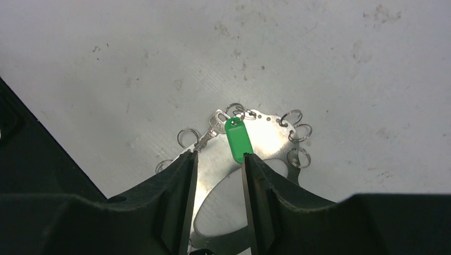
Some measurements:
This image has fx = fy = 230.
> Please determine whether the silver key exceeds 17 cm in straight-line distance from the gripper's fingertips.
Nope
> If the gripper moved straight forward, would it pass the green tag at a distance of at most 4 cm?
Nope
